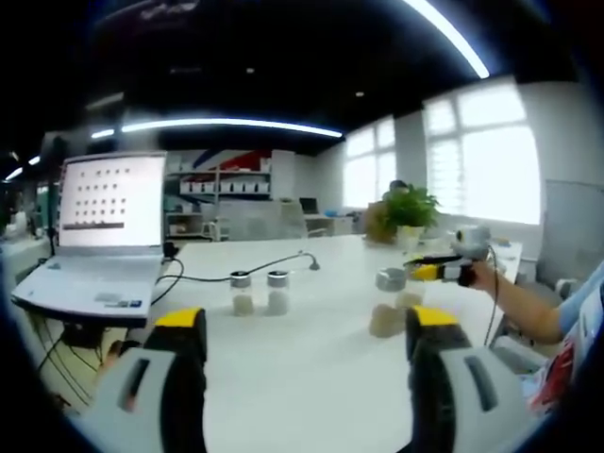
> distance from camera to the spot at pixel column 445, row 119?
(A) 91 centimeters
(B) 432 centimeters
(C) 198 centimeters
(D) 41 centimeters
(C) 198 centimeters
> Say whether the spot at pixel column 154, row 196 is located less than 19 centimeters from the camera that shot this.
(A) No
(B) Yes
(A) No
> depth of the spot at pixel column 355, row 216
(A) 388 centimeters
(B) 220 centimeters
(A) 388 centimeters
